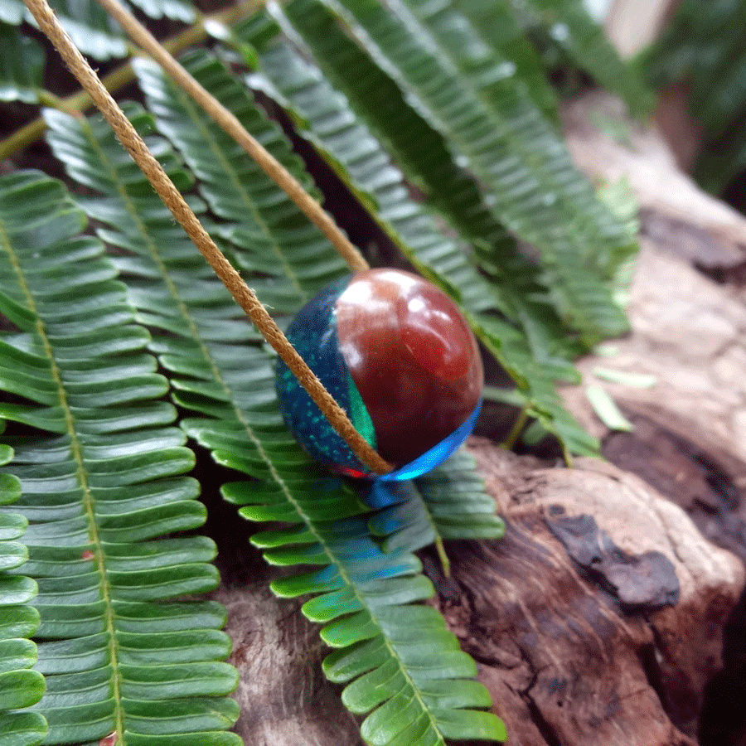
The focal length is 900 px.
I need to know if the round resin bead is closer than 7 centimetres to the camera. no
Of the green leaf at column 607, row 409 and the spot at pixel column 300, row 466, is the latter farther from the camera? no
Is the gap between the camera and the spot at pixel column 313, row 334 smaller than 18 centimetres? yes
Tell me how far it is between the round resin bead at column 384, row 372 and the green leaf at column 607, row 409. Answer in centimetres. 4.2 centimetres
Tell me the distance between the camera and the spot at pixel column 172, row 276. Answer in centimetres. 9.7 centimetres
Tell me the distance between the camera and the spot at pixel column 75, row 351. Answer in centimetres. 8.8 centimetres
